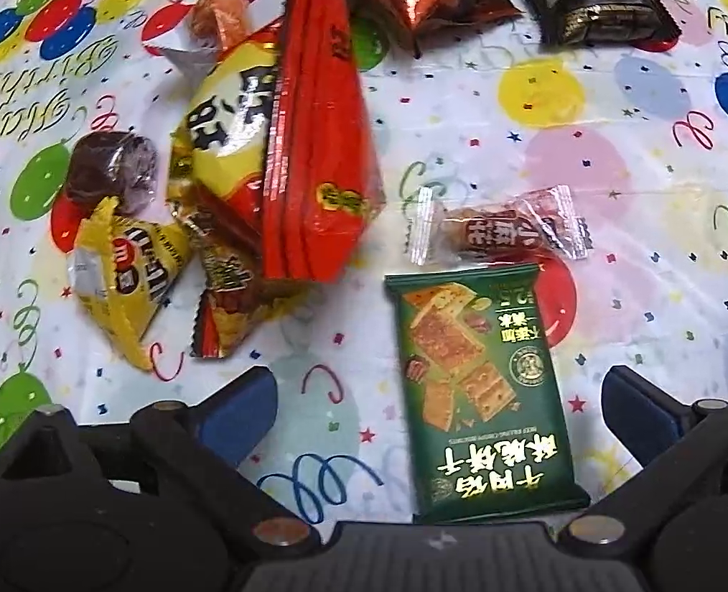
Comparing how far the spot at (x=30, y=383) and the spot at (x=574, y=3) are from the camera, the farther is the spot at (x=574, y=3).
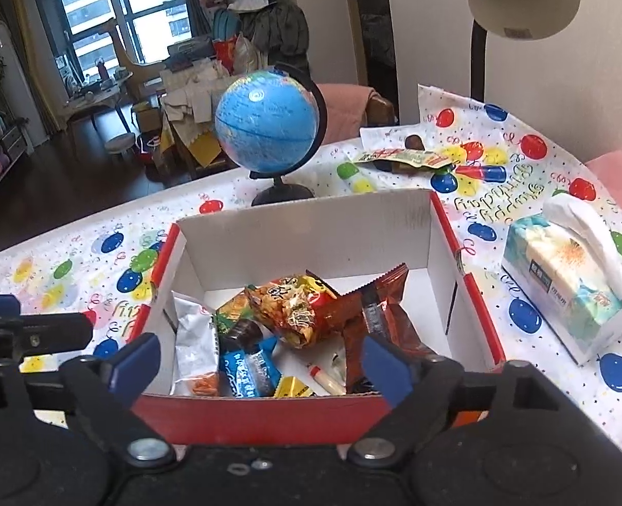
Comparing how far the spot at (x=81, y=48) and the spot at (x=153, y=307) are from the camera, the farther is the spot at (x=81, y=48).
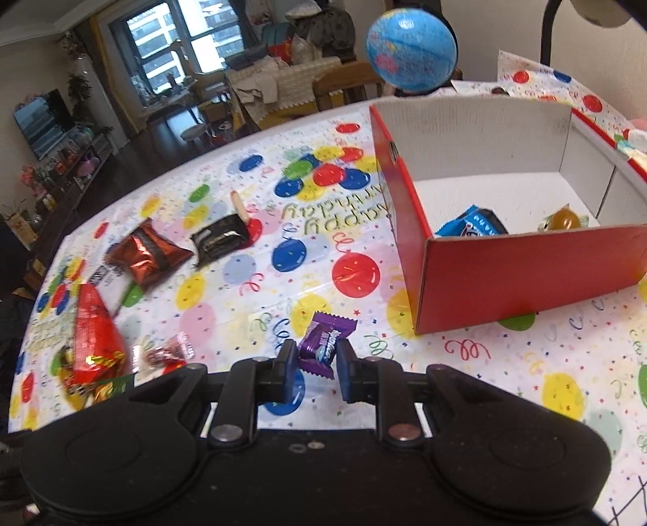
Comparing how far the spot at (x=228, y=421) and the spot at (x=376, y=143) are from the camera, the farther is the spot at (x=376, y=143).
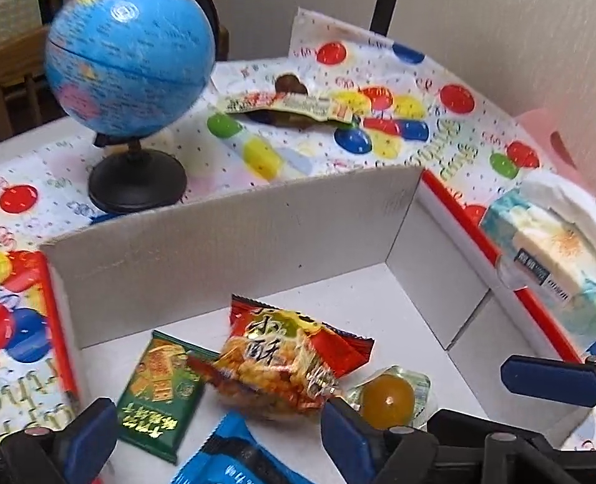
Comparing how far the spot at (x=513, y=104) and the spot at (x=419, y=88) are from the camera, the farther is the spot at (x=513, y=104).
